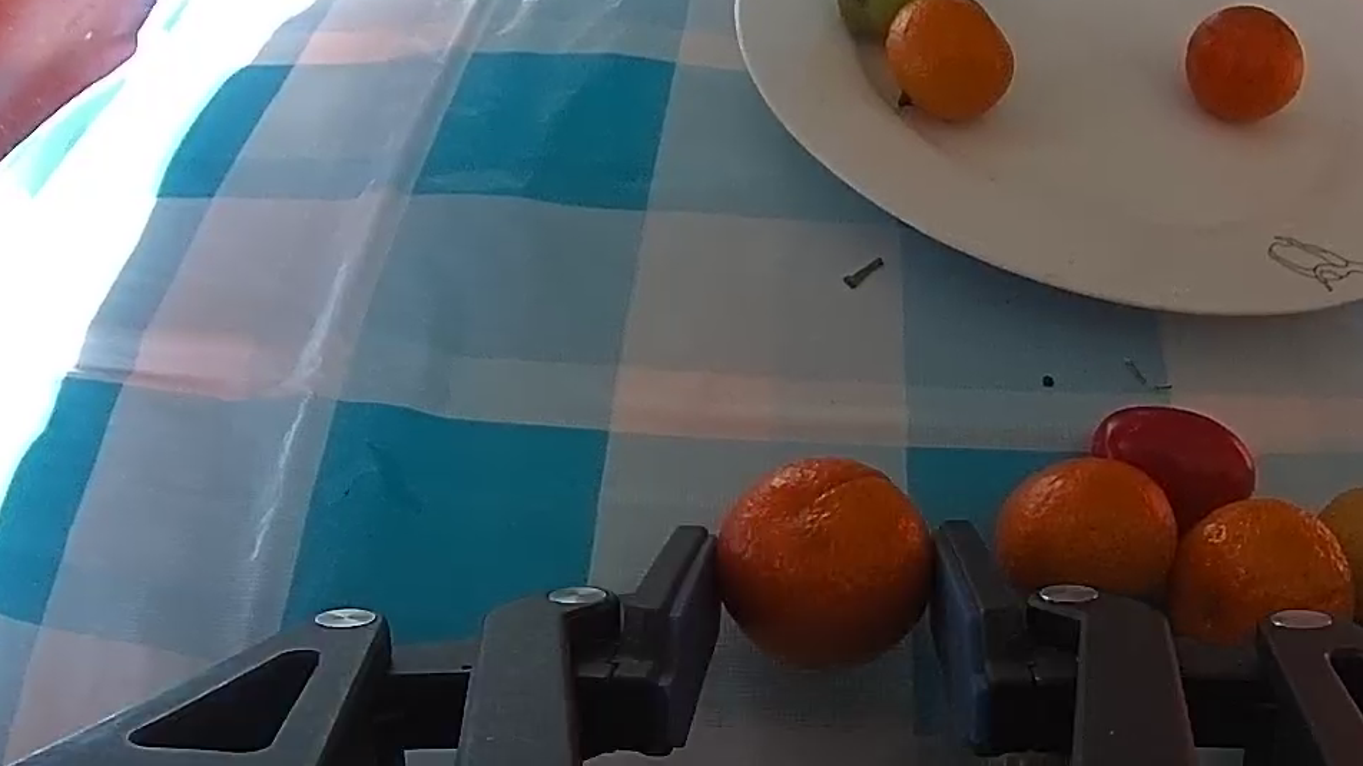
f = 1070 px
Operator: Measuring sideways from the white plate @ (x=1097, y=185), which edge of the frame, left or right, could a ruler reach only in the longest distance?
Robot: left
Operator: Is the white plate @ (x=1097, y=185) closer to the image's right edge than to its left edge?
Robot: yes
